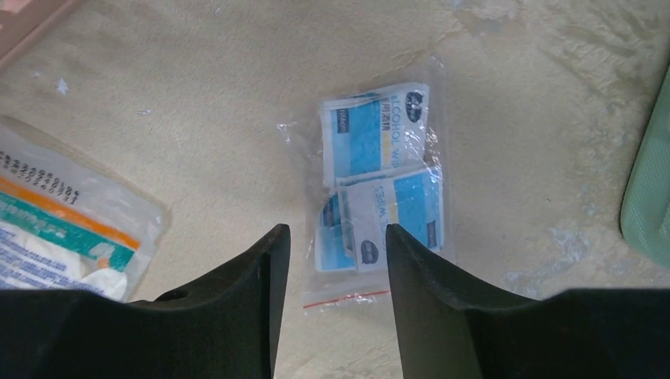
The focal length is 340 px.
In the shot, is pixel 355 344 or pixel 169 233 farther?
pixel 355 344

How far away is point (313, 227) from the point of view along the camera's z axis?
0.619ft

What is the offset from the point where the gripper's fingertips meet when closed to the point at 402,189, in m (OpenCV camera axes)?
(0.031, -0.018, 0.019)

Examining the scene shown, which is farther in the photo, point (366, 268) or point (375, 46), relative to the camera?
point (366, 268)

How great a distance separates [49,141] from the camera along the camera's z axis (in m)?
0.16

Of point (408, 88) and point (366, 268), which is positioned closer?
point (408, 88)

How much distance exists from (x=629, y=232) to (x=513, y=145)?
0.283ft

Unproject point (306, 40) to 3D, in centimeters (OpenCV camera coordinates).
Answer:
(-1.6, -7.0, 15.5)

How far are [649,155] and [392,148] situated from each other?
13.2cm

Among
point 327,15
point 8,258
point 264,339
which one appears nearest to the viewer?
point 264,339

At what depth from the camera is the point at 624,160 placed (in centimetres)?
18.3

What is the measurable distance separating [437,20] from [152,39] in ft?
0.42

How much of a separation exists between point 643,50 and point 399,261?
163mm

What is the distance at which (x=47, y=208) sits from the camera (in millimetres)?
173

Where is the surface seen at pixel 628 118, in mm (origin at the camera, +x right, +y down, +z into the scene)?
(148, -40, 175)

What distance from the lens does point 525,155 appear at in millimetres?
180

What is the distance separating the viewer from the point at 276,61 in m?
0.16

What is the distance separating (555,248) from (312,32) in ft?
0.59

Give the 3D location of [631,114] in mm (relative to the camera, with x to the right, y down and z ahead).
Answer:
(149, -41, 174)

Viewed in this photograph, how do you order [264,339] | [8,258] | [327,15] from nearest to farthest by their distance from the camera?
[264,339] → [327,15] → [8,258]

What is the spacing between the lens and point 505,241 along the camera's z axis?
198 millimetres

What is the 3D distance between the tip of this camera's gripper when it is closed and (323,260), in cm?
4.3

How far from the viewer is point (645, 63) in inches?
6.51

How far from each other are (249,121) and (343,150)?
0.159 ft

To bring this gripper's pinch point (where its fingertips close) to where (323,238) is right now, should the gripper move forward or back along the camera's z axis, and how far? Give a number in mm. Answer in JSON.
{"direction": "forward", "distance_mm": 32}

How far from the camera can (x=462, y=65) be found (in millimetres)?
162

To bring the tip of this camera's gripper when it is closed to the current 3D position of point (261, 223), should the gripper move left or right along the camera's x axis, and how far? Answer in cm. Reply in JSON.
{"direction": "left", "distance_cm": 4.2}
